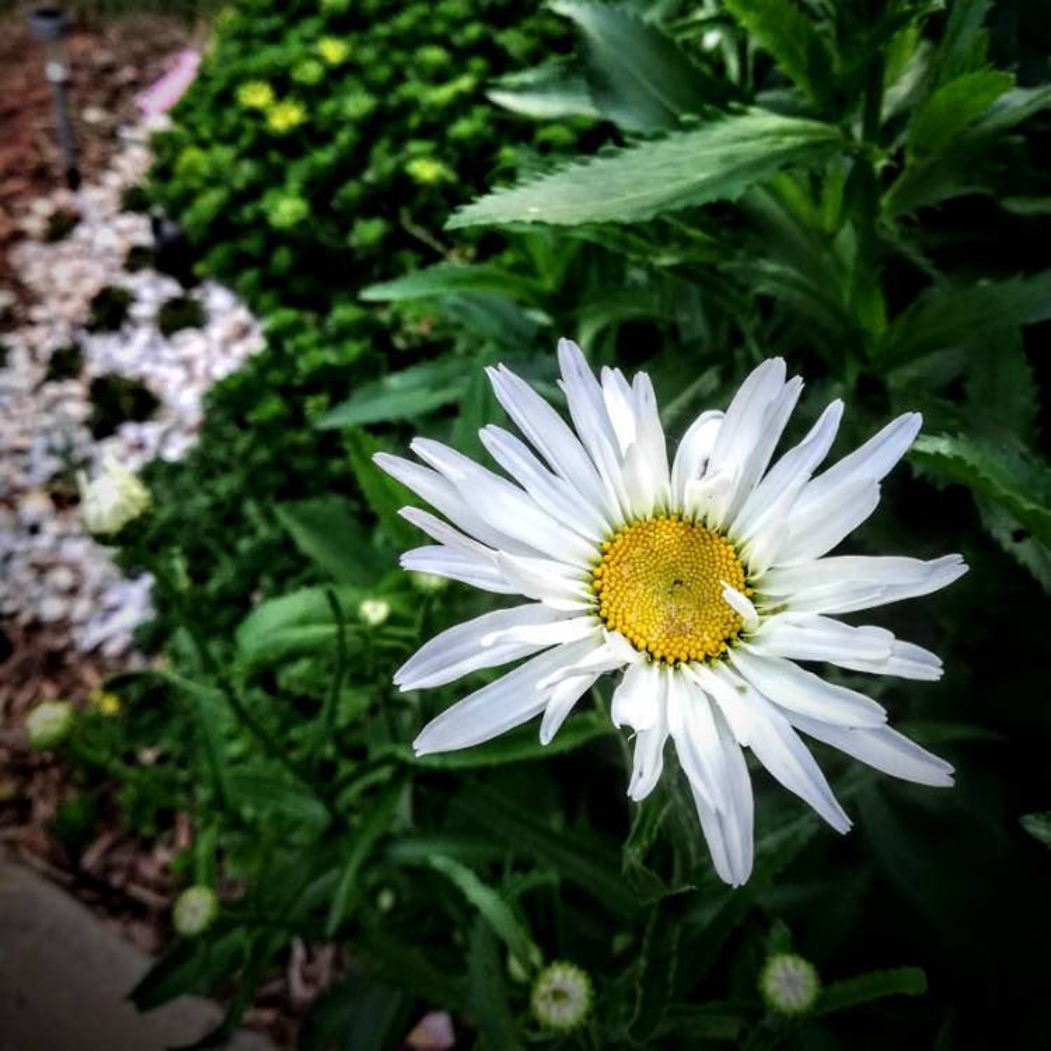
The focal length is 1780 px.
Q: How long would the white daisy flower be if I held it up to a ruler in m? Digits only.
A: 0.104
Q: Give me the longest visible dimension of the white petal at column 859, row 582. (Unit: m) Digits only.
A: 0.032
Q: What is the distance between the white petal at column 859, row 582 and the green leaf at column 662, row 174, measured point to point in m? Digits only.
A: 0.097
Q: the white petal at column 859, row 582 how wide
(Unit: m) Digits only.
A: 0.008
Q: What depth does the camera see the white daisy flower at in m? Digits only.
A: 0.293
